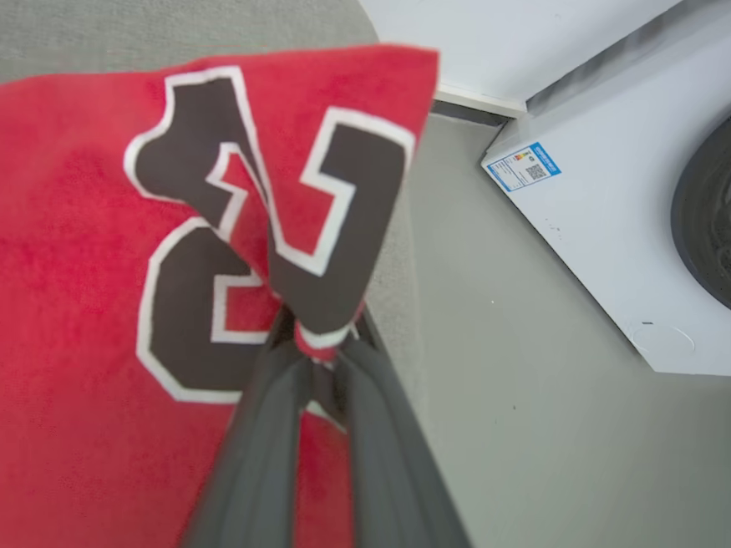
Prompt: Please tell me the depth of point 30,298 as seen from the camera. Round it.
Response: 0.12 meters

Prompt: Which has the larger depth value, point 250,6 or point 44,18?
Response: Point 250,6

Prompt: Could you work out the distance between point 250,6 and point 13,129? Round it.
Response: 0.15 meters

Prompt: Tell me how far into the scene point 38,338 sits, measured from the camera. Round it.
Response: 0.12 meters

Prompt: Guess how far point 13,129 is from the lens. Round it.
Response: 0.13 meters

Prompt: What distance separates point 25,229 from the camera? Round it.
Response: 0.12 meters

Prompt: Looking at this photo, what's the depth of point 114,437? Round it.
Response: 0.12 meters

